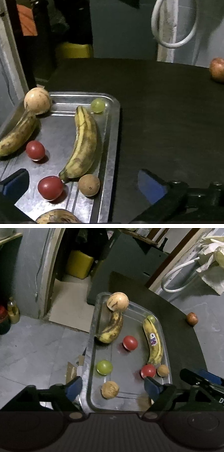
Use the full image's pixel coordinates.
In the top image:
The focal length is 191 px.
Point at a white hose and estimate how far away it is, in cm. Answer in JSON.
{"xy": [155, 19], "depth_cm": 50.6}
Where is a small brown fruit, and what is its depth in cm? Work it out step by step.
Location: (88, 185)
Endpoints: (85, 196), (92, 174)
Apparent size = sqrt((92 - 85)^2 + (196 - 174)^2) = 23 px
Actual size: about 2.9 cm
Distance = focal length * actual size / apparent size = 191 * 2.9 / 23 = 24.1 cm
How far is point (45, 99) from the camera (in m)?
0.341
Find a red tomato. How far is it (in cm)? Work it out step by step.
Location: (50, 188)
Endpoints: (43, 177), (59, 197)
Apparent size = sqrt((59 - 43)^2 + (197 - 177)^2) = 26 px
Actual size: about 3.1 cm
Distance = focal length * actual size / apparent size = 191 * 3.1 / 26 = 22.8 cm
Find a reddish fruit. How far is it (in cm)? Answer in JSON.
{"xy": [220, 69], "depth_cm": 36.5}
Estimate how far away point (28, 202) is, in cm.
23.3
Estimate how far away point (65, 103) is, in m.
0.378
